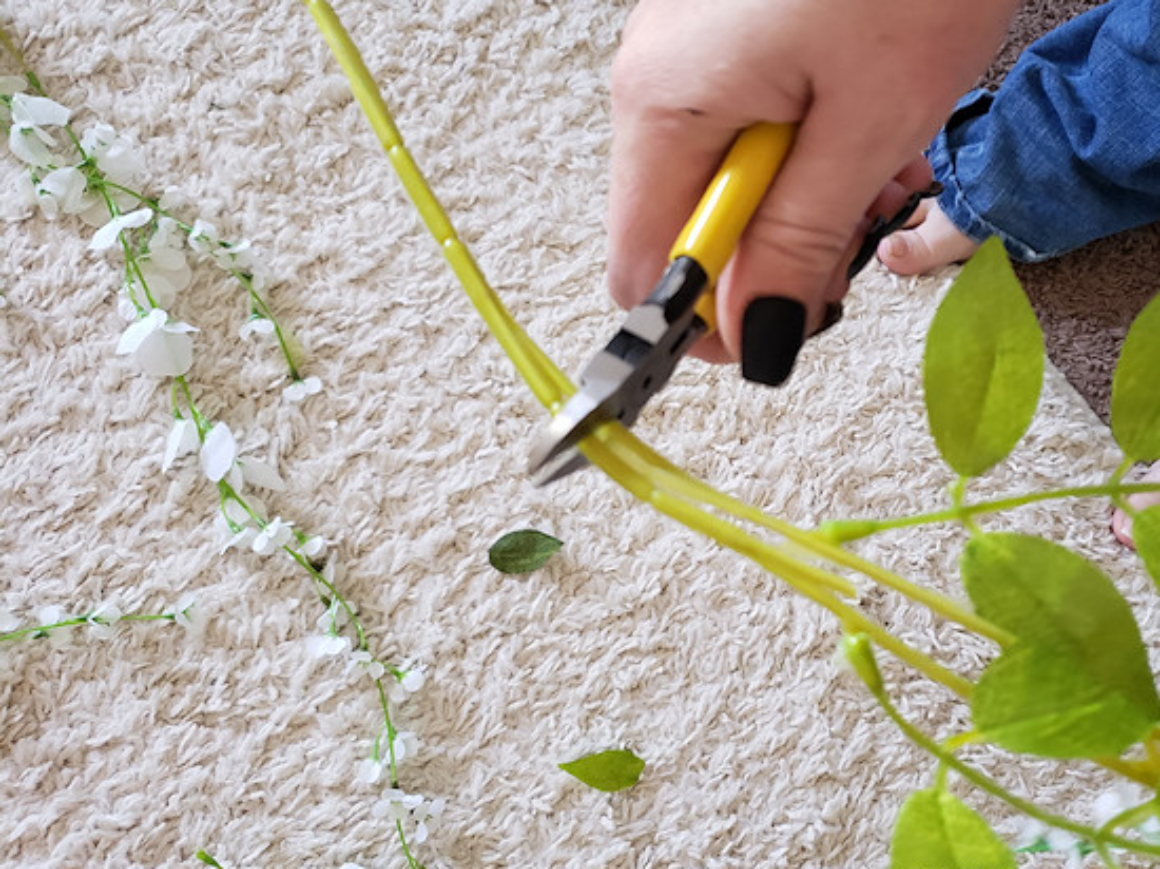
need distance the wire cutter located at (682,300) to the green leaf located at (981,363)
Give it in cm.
10.1 centimeters

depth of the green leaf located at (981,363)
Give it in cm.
36.7 centimeters

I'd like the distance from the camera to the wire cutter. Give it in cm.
44.2 centimeters

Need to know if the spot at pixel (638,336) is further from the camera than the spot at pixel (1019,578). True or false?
true

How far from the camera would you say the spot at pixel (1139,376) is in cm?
36.9 centimeters

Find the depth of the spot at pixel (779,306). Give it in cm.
47.5 centimeters

